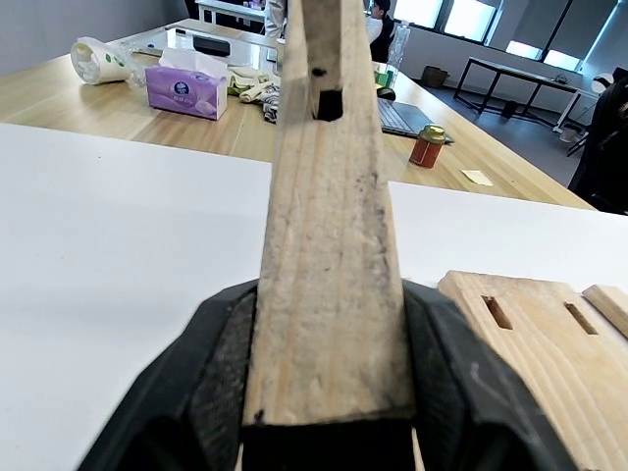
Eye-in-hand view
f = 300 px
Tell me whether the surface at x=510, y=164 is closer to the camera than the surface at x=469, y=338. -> No.
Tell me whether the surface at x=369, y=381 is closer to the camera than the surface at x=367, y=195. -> Yes.
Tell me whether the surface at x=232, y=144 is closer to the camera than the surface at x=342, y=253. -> No.
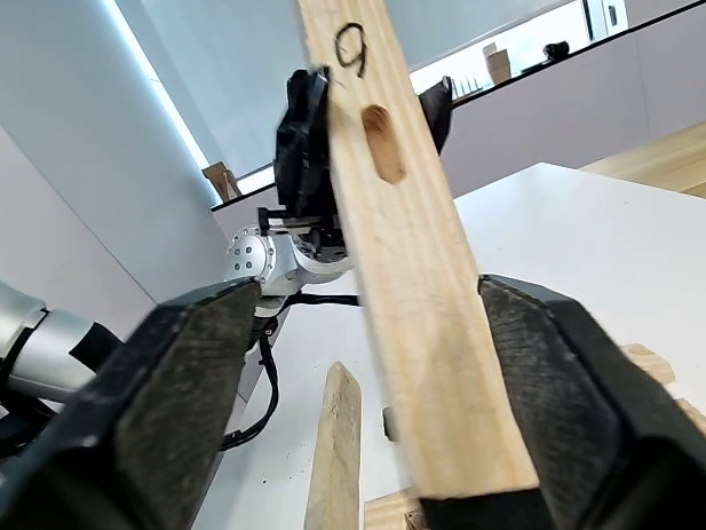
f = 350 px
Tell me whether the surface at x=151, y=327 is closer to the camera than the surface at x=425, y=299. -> Yes.
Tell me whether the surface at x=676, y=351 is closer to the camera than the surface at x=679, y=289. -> Yes.
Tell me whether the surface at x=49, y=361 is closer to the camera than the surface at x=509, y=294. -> No.
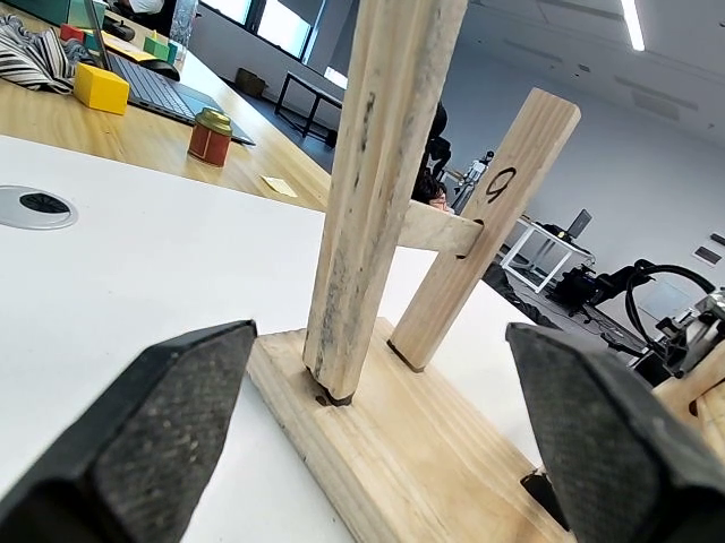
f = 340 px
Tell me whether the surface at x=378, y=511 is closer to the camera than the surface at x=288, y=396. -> Yes.
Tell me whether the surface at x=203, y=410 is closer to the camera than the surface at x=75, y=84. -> Yes.
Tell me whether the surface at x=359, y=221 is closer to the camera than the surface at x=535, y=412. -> No.
